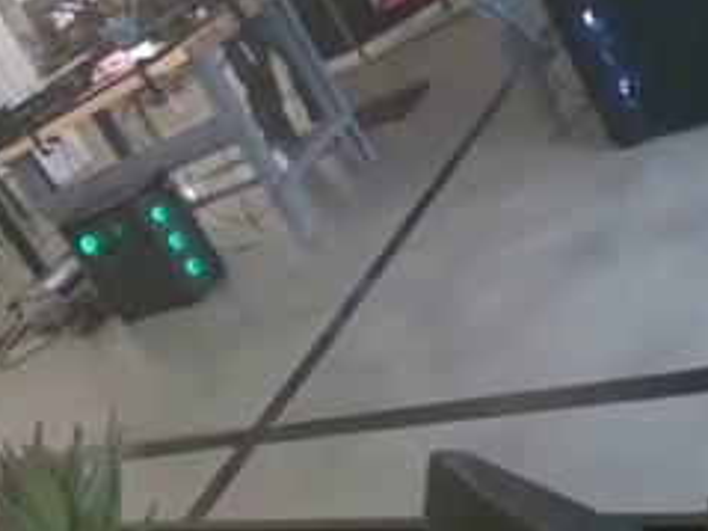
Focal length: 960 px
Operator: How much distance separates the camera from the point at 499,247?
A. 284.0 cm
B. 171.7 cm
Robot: A
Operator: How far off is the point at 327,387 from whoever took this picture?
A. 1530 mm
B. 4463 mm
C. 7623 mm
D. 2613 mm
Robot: D
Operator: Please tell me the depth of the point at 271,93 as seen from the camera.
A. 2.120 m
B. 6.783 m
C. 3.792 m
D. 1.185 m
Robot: C
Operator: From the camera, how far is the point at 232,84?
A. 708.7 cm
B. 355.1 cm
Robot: B
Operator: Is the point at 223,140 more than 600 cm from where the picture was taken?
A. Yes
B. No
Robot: B
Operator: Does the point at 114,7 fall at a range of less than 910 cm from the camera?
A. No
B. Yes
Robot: B
